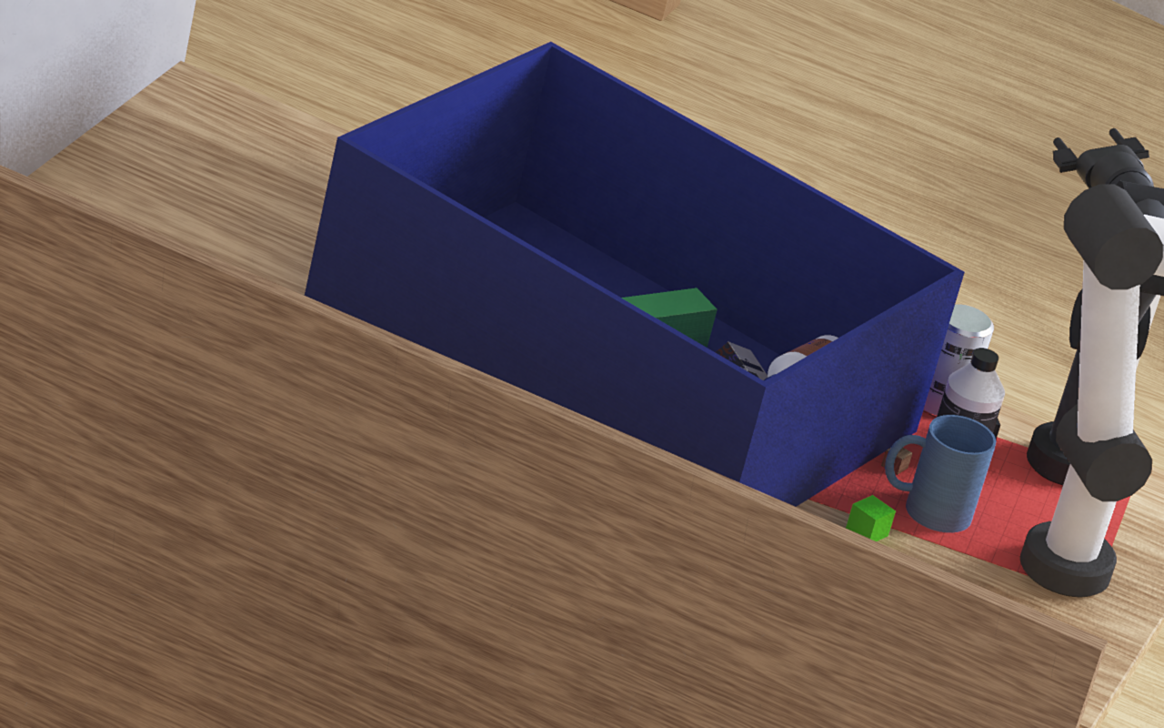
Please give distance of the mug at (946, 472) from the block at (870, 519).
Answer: 0.10 m
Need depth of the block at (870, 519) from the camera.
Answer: 4.90 m
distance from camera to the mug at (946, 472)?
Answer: 4.93 m
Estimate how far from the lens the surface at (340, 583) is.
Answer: 4.80 m
